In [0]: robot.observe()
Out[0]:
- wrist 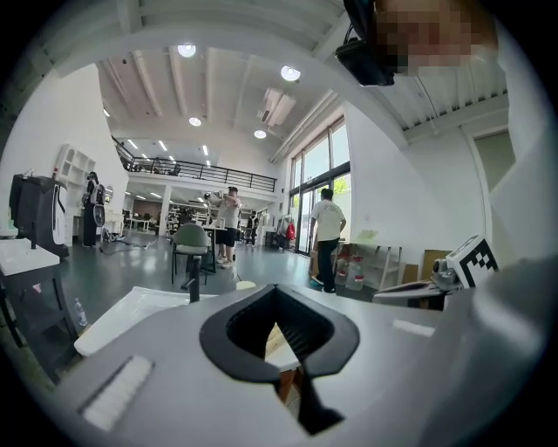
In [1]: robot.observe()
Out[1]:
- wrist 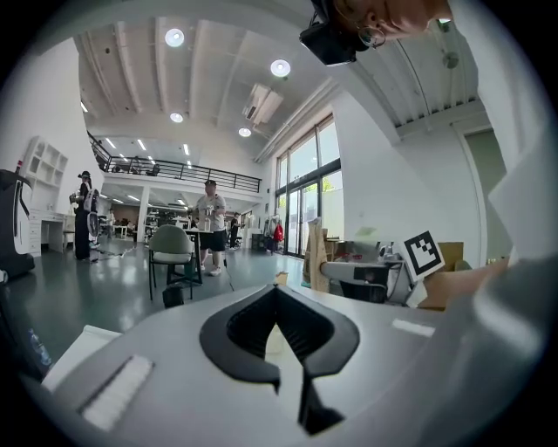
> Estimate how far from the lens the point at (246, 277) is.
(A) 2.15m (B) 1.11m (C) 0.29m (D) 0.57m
A
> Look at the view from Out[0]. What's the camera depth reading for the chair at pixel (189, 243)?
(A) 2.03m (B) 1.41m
B
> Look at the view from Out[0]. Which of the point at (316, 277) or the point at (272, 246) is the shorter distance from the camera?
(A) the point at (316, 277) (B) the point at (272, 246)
A
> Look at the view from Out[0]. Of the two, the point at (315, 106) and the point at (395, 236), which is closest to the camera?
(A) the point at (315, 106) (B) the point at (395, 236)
B
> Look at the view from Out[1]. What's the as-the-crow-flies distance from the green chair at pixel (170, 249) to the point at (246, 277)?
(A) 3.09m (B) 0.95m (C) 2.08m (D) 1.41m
D
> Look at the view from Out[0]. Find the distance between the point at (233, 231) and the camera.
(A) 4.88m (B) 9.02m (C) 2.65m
C
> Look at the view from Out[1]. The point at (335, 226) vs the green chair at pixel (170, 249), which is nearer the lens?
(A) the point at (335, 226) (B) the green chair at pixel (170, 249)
B
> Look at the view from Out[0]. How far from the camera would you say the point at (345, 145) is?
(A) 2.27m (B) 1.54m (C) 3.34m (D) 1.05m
C
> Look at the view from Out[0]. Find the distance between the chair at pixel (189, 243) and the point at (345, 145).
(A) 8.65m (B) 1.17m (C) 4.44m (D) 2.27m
C
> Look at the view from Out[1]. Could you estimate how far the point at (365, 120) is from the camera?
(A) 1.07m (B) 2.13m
B
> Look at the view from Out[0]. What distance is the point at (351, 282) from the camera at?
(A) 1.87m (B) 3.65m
A
